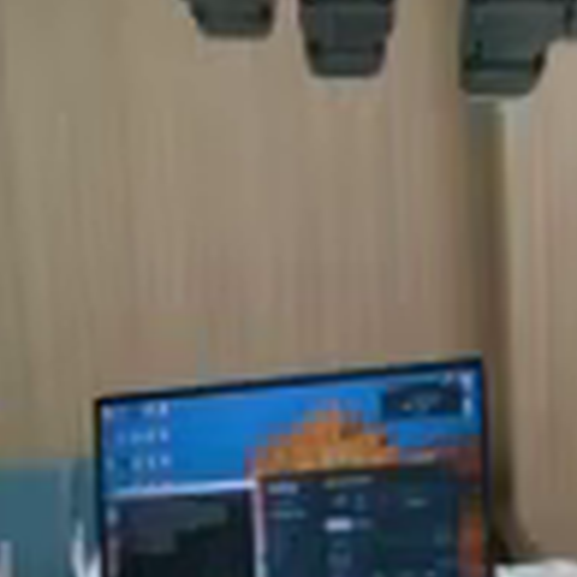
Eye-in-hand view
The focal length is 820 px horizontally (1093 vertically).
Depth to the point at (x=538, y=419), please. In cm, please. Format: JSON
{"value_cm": 258.6}

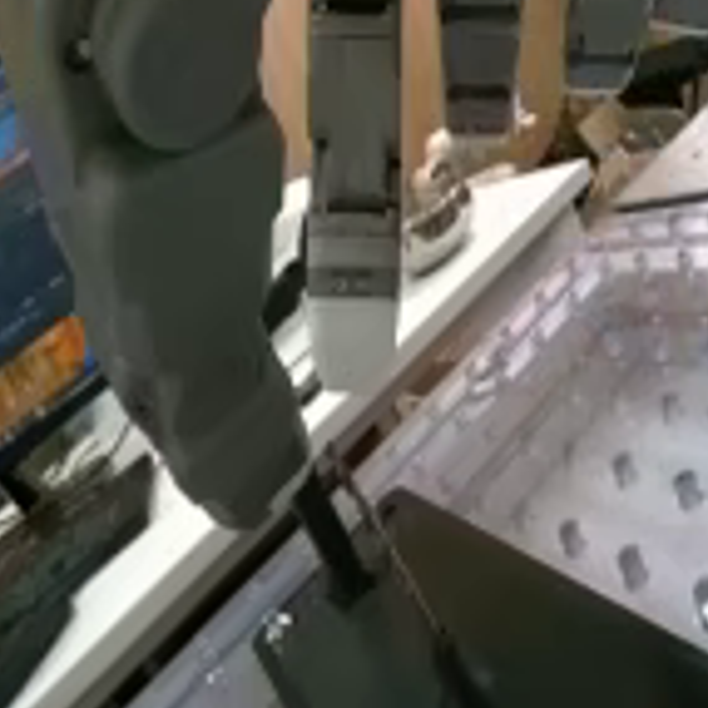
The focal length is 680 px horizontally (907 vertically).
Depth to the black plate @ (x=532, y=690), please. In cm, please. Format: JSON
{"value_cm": 15.2}

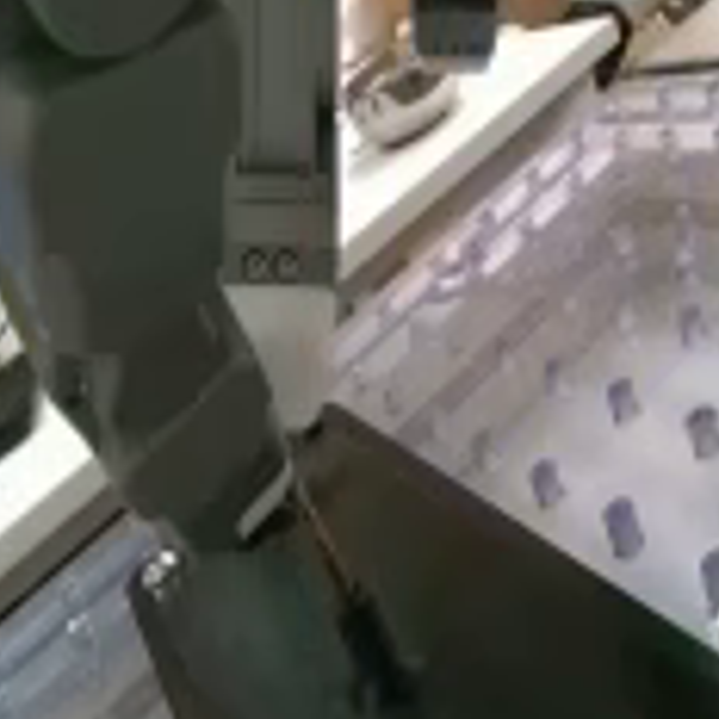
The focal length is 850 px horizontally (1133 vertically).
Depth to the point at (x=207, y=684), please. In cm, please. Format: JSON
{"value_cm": 18.3}

